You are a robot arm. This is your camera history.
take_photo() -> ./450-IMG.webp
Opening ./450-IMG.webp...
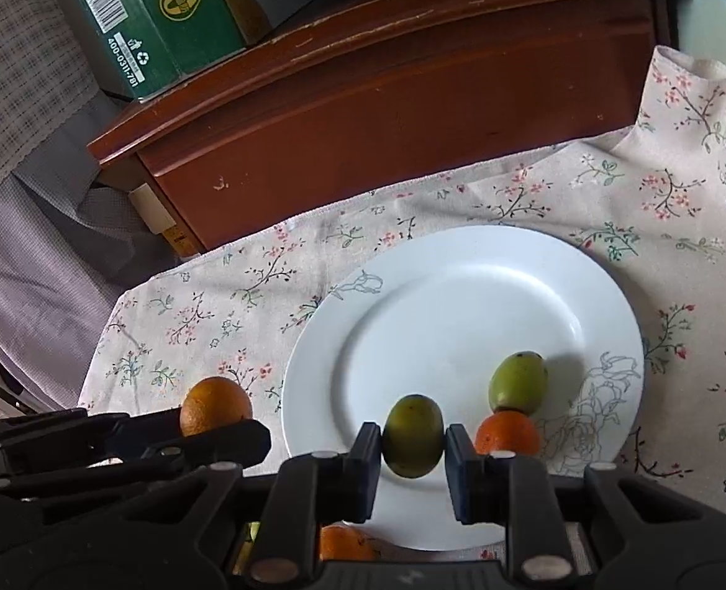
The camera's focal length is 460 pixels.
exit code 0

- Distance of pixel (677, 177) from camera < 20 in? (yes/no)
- Yes
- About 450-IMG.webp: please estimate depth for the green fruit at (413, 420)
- About 5.2 in
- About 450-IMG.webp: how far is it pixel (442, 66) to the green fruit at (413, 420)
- About 10.2 in
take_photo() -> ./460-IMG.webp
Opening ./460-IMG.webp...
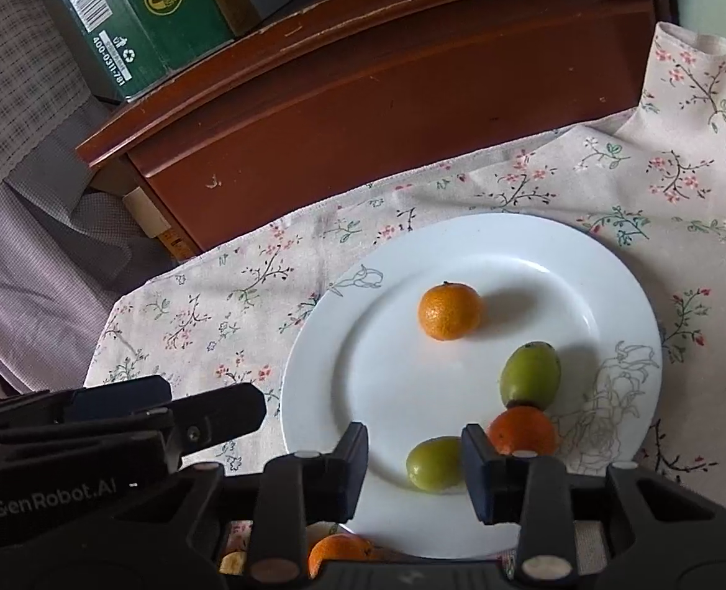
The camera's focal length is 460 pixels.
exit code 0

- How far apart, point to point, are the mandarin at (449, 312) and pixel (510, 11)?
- About 8.1 in
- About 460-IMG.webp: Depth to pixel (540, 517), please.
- About 2.6 in
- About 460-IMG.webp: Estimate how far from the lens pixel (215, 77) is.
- About 11.2 in
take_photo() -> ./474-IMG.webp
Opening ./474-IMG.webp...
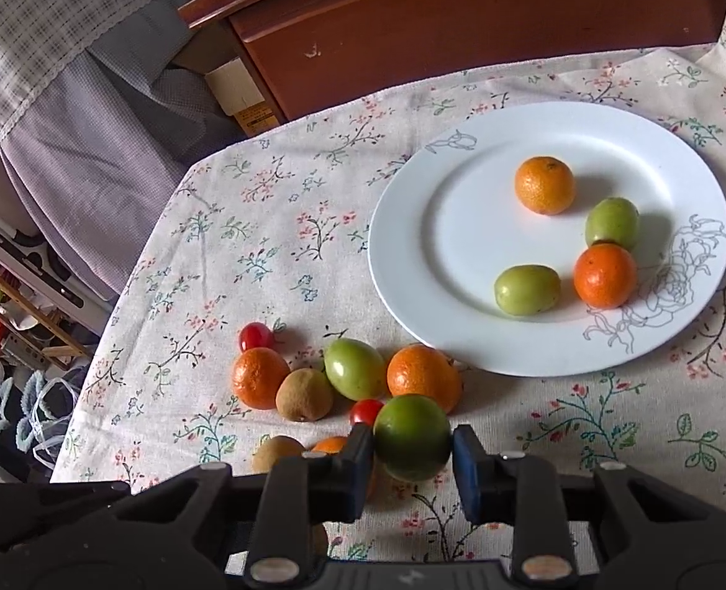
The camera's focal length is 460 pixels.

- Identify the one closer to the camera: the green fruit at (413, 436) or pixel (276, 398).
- The green fruit at (413, 436)
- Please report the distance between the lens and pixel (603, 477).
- About 3.0 in
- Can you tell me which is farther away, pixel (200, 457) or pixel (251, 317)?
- Pixel (251, 317)
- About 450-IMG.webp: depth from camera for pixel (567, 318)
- About 9.3 in
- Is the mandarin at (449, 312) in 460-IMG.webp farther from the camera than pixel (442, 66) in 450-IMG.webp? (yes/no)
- No
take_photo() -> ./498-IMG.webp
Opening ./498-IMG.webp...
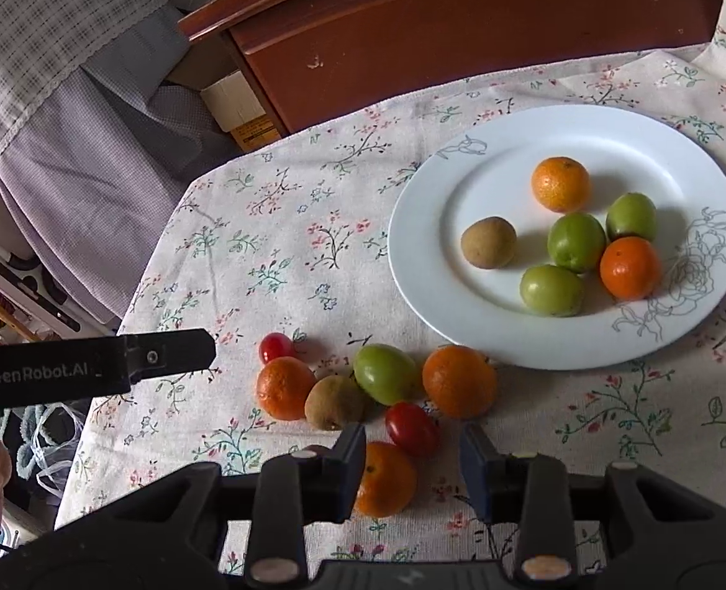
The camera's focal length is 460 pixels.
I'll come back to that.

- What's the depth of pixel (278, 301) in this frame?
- About 11.9 in
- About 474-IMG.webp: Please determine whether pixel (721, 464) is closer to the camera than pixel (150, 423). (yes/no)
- Yes
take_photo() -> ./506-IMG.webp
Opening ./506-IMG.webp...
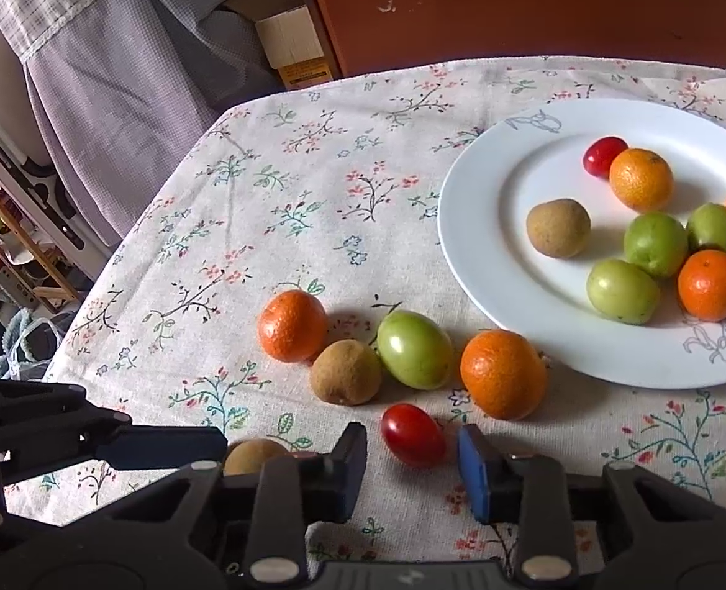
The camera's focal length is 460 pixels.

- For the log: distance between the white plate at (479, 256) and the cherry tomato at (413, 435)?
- About 3.5 in
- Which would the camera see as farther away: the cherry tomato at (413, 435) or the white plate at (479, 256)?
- The white plate
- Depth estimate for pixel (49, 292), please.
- About 32.9 in
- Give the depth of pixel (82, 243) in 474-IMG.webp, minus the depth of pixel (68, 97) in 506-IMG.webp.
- 4.8 in
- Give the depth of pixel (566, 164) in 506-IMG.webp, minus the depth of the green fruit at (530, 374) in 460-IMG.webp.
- 1.8 in
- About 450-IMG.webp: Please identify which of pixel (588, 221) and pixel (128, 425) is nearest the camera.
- Pixel (128, 425)
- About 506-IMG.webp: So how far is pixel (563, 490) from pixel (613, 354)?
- About 3.9 in
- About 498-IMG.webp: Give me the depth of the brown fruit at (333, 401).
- About 8.3 in
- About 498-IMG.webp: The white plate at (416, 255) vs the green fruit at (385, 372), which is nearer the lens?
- The green fruit
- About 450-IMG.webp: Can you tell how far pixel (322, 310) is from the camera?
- About 12.0 in
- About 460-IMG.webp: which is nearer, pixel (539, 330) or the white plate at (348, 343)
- Pixel (539, 330)
